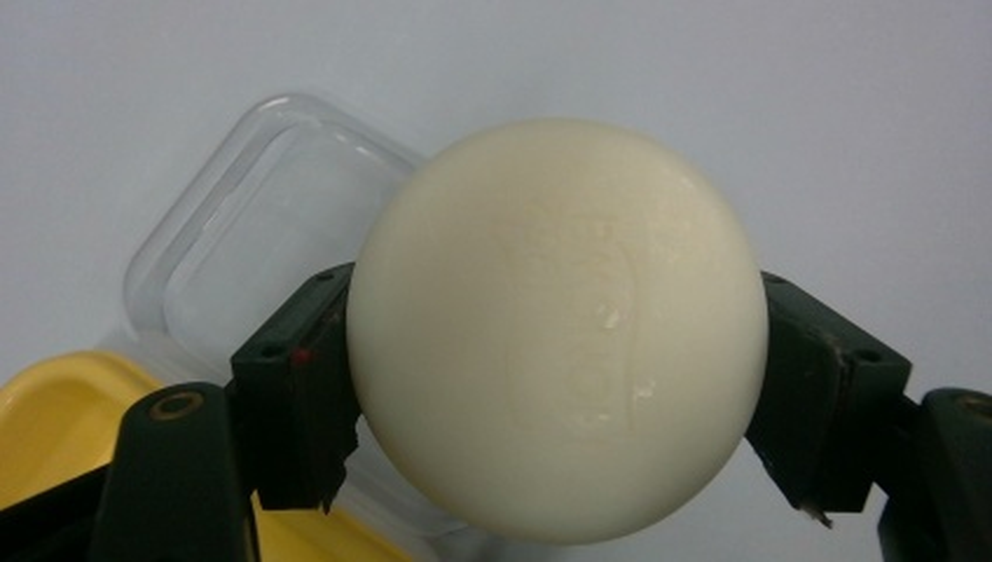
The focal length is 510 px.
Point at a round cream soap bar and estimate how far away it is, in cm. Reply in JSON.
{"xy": [560, 310], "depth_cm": 6.9}
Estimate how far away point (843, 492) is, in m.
0.071
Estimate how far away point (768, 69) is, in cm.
18.0
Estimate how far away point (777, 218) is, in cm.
16.7
